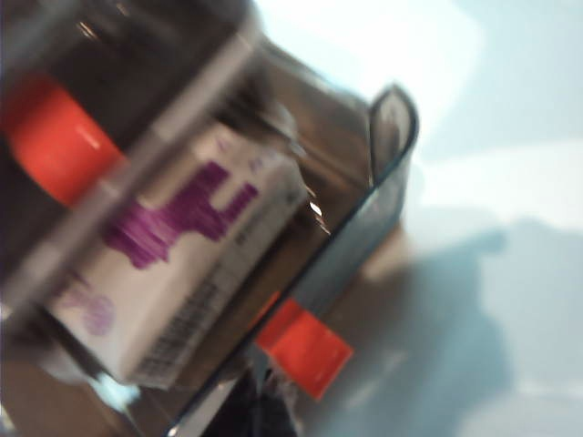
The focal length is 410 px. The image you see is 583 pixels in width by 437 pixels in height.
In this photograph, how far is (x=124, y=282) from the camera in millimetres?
139

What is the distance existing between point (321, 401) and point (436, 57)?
231mm

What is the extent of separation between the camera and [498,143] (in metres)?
0.249

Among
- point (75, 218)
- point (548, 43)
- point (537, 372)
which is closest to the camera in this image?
point (75, 218)

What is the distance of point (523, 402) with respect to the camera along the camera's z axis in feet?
0.633

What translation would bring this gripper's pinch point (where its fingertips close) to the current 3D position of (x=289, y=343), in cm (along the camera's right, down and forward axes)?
(0.6, -0.2, 2.5)

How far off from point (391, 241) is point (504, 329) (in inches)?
2.82

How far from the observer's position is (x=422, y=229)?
23.7 centimetres

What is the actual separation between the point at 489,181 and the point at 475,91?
0.066 meters

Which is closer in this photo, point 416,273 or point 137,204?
point 137,204

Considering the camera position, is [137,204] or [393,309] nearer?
[137,204]

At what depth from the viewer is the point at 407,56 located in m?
0.290

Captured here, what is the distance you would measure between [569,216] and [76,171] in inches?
9.18

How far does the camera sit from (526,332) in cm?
20.5

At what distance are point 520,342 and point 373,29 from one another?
9.13 inches

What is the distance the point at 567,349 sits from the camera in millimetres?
198

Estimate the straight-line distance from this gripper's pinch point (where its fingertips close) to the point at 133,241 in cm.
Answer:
7.2

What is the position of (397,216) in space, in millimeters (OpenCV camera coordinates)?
(54, -2, 226)

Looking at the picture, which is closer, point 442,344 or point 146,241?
point 146,241

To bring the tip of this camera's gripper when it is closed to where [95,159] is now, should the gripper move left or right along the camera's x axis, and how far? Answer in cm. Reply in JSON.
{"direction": "left", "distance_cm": 4.6}

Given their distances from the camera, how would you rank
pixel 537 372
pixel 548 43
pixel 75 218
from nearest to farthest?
pixel 75 218
pixel 537 372
pixel 548 43

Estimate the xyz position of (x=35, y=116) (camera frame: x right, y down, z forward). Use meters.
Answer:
(-0.068, -0.027, 0.107)

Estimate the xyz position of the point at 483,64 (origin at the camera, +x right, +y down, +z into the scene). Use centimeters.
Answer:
(12.1, -10.3, 27.4)

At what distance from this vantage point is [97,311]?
13.9 centimetres

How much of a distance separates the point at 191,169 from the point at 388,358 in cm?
14.1

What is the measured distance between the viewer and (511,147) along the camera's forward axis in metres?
0.246

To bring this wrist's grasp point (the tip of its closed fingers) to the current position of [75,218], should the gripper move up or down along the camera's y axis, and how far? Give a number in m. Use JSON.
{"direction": "up", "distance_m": 0.038}
